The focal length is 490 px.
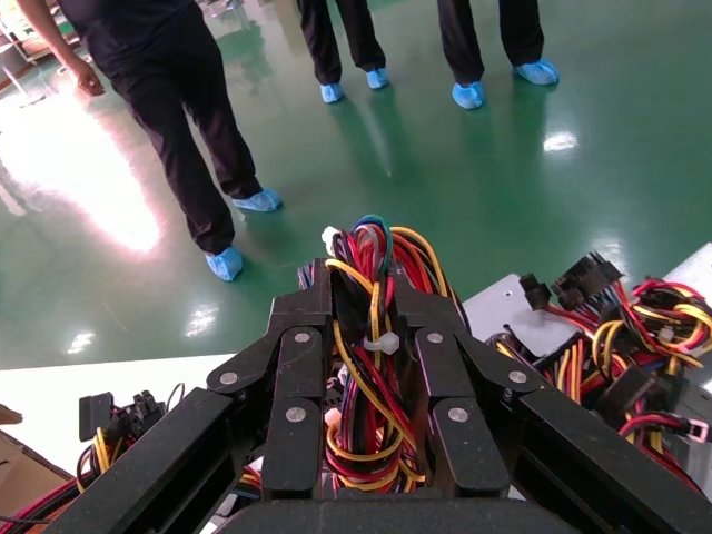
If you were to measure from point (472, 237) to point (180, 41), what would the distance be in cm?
111.4

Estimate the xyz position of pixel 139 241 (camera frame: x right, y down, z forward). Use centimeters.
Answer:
(-105.0, -12.1, 228.6)

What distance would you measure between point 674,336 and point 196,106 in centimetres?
174.7

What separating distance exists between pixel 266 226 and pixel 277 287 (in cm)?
39.9

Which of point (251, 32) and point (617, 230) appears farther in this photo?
point (251, 32)

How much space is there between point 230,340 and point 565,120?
147.4 cm

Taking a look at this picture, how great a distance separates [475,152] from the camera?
1.91 m

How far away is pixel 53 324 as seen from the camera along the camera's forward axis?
200.2 cm

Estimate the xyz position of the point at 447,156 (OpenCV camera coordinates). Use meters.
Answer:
(0.359, -0.438, 1.950)

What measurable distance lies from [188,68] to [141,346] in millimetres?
978

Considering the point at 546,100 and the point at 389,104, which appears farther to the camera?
the point at 389,104

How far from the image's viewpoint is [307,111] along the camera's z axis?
2699mm

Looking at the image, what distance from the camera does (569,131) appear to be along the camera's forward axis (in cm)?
181.9

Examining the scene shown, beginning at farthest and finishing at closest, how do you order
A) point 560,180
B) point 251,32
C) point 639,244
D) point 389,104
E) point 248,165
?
point 251,32, point 389,104, point 248,165, point 560,180, point 639,244

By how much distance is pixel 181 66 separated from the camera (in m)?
1.55

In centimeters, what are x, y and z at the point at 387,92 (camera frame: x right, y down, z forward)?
(16.1, -91.3, 256.6)

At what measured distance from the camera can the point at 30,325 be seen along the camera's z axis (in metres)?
2.05

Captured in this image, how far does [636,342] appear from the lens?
0.742 ft

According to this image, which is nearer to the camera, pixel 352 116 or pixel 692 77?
pixel 692 77

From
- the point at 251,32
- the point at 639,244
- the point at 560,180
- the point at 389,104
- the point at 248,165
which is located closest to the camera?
the point at 639,244

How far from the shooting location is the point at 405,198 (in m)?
1.83

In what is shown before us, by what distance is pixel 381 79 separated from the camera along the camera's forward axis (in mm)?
2602

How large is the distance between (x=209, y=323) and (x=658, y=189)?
1.48 meters
